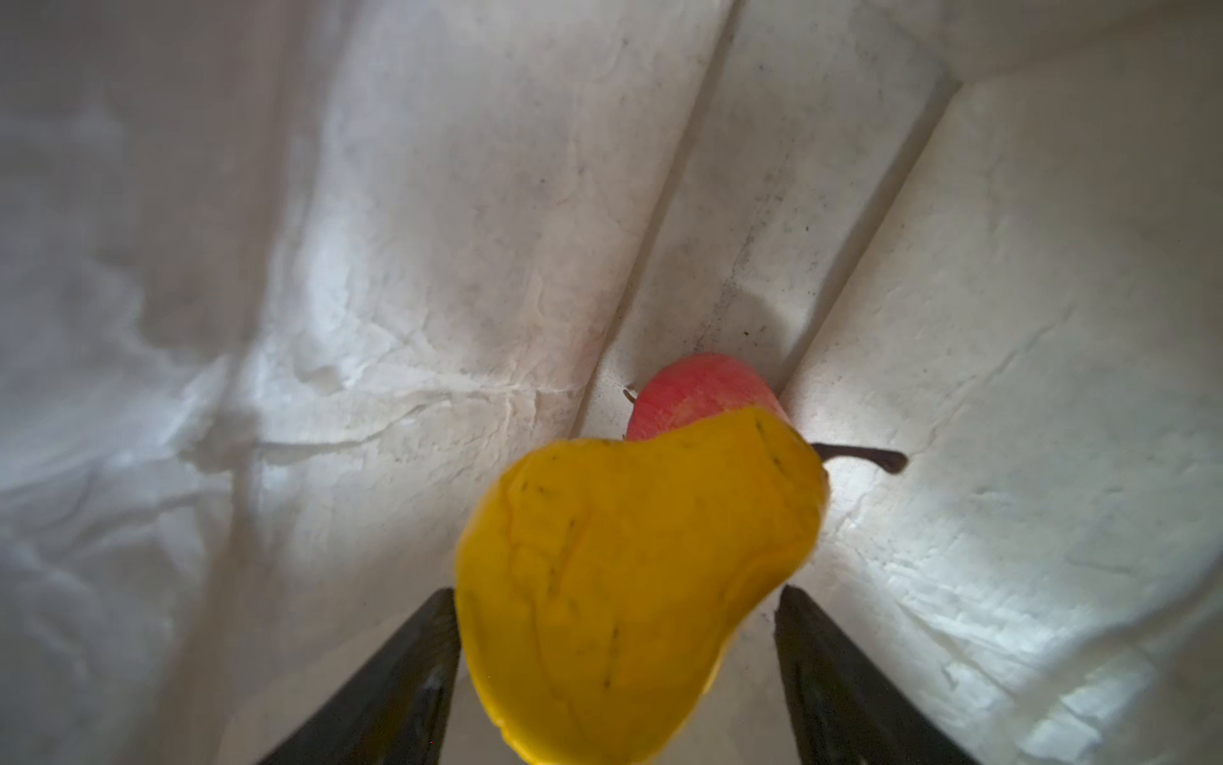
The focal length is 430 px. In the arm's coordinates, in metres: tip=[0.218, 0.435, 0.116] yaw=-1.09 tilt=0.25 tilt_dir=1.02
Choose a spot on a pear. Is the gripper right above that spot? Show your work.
Pear: pixel (629, 582)
Where the gripper would land: (613, 612)
Error right in the image ≈ 0.004 m
Error up in the image ≈ 0.015 m
Image right, in the arm's axes = (cos(yaw), sin(yaw)) = (cos(-1.09), sin(-1.09)) = (0.462, -0.887)
Image up, in the arm's axes = (-sin(yaw), cos(yaw)) = (0.887, 0.462)
Move = error right * image right + error up * image up = 0.004 * (0.462, -0.887) + 0.015 * (0.887, 0.462) = (0.015, 0.003) m
Target = tip + move = (0.218, 0.435) + (0.015, 0.003) = (0.233, 0.438) m
Length of the move = sqrt(0.015^2 + 0.003^2) = 0.015 m
Lined up (within 0.02 m)? 0.015 < 0.02, so yes
